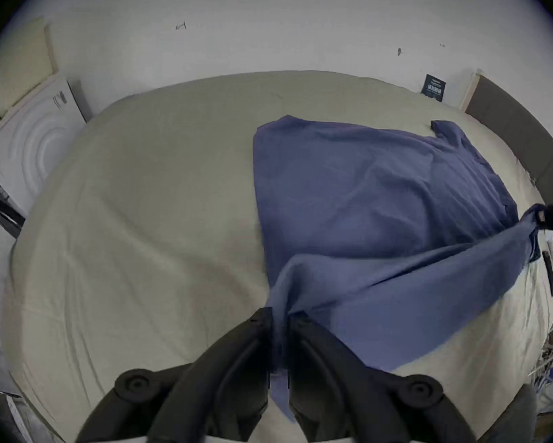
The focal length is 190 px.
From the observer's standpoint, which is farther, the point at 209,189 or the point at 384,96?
the point at 384,96

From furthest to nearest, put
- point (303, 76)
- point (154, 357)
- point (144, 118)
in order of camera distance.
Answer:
point (303, 76) > point (144, 118) > point (154, 357)

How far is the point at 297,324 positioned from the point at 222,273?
107mm

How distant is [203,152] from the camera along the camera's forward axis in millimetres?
276

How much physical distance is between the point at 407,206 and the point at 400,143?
146mm

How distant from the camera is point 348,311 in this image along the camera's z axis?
0.14 meters

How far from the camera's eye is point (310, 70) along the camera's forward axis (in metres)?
0.66

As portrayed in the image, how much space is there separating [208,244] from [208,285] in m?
0.04

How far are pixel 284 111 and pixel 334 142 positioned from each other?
0.503 feet

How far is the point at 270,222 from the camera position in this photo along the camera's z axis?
0.659 feet

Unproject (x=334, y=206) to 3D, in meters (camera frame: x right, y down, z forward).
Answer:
(0.065, -0.017, 0.209)

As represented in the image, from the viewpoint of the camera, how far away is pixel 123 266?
0.17 metres

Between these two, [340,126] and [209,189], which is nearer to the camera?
[209,189]

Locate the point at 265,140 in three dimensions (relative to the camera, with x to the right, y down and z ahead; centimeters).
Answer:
(-1.8, -12.4, 27.7)

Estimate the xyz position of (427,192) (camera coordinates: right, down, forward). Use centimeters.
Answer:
(21.6, -4.5, 21.8)

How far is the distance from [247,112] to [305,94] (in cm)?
18.9

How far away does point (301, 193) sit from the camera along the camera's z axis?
8.61 inches

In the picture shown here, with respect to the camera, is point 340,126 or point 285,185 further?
point 340,126

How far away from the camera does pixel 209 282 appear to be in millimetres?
168

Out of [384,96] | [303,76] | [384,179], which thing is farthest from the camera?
[303,76]

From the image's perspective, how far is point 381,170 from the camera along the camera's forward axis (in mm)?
237

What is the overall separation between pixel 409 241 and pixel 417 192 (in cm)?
8.5

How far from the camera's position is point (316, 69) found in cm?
66.9
